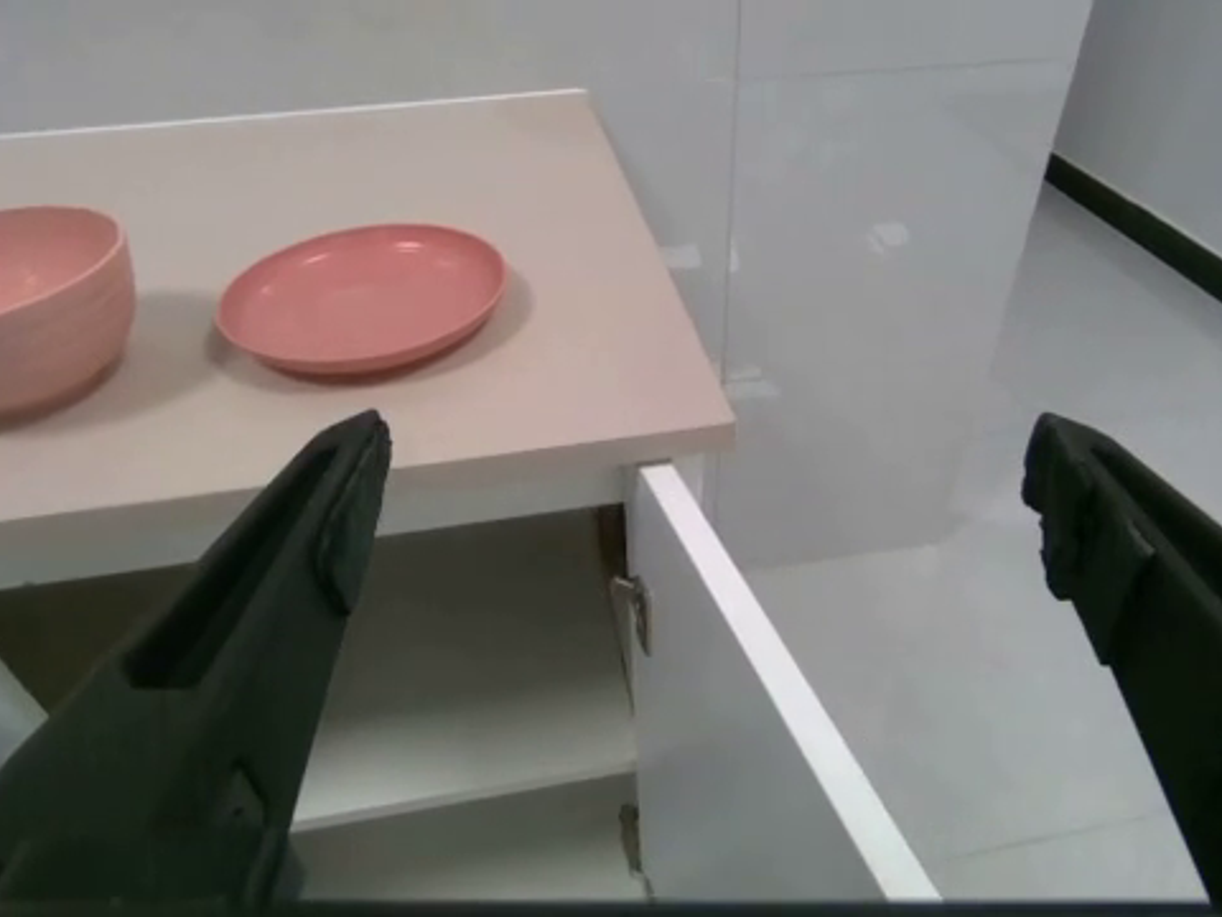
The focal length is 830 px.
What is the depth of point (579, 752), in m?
0.671
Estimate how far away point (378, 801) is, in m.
0.645
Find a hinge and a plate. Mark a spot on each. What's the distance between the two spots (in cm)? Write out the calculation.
Hinge: at (627, 587), depth ≈ 50.5 cm
Plate: at (362, 301), depth ≈ 52.6 cm
Difference across the image ≈ 24.4 cm
Depth difference = 52.6 − 50.5 = 2.1 cm
Total distance = √(difference across the image² + depth difference²) = √(24.4² + 2.1²) = 24.5 cm
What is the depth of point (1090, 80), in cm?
207.9
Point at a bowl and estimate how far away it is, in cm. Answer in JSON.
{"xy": [1, 332], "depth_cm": 38.4}
